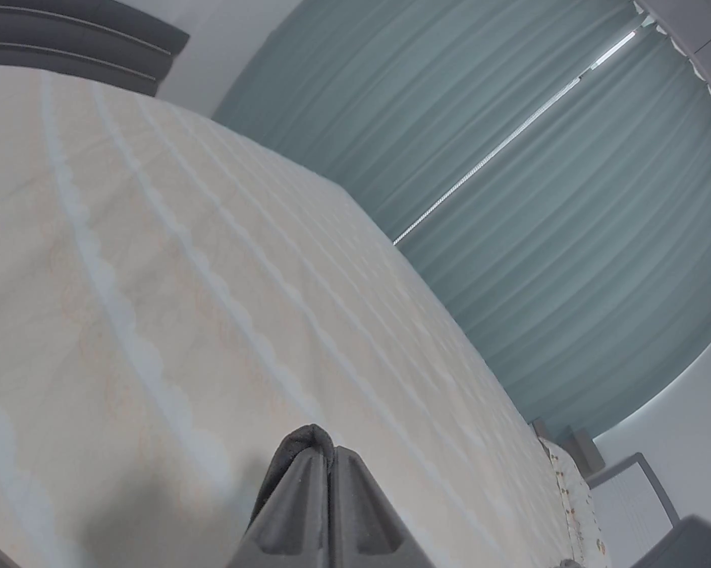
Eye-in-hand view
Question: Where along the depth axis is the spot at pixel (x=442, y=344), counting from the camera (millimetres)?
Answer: Looks like 562 mm.

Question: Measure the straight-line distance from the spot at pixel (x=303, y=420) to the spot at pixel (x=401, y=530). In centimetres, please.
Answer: It's about 11.8 cm.

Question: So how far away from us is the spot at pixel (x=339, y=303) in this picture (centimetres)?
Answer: 30.6 cm or so.

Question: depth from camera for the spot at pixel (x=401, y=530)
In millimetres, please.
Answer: Roughly 46 mm.

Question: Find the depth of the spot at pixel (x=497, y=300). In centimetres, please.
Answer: About 125.5 cm.

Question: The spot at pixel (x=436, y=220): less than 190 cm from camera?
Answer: Yes.

